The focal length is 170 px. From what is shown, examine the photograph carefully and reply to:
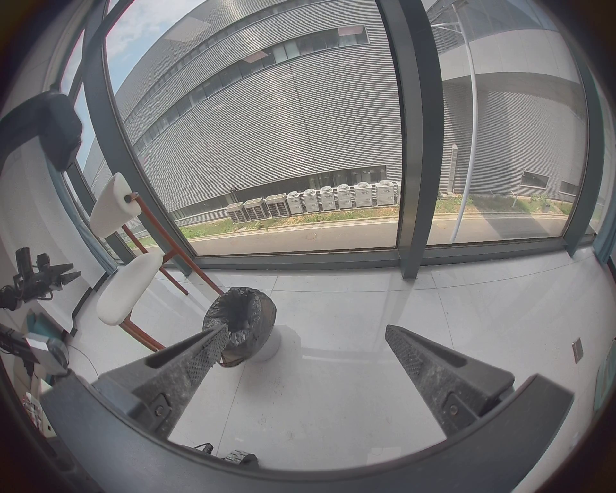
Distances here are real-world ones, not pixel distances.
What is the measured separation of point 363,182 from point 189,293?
1194 mm

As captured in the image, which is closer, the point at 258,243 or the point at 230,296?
the point at 230,296

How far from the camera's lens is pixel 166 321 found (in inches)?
31.38

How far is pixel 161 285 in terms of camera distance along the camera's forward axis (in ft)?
3.583

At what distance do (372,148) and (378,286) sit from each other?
1.835ft

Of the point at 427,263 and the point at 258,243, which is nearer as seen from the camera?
the point at 427,263

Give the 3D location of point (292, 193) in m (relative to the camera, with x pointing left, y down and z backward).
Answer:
(0.068, -0.236, -0.715)

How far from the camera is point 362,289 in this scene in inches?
27.81

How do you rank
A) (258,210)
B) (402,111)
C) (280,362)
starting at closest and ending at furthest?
(402,111), (280,362), (258,210)

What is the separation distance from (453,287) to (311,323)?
0.639m

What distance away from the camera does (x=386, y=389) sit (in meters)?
0.391

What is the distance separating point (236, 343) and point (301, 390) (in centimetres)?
28.5

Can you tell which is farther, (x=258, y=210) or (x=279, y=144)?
(x=258, y=210)

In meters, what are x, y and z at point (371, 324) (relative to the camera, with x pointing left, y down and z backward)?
(-0.245, 0.294, -0.577)

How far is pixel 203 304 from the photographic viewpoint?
2.779ft

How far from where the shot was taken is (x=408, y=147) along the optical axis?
426 millimetres

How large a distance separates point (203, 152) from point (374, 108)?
72.1cm

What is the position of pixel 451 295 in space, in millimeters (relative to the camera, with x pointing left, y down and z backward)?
(-603, 204, -543)

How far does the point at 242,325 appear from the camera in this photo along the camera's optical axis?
514mm

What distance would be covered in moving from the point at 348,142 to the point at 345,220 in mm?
333

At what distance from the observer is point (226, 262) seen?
3.380ft

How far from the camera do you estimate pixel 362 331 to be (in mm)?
566

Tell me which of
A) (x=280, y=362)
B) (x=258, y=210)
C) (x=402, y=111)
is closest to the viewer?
(x=402, y=111)
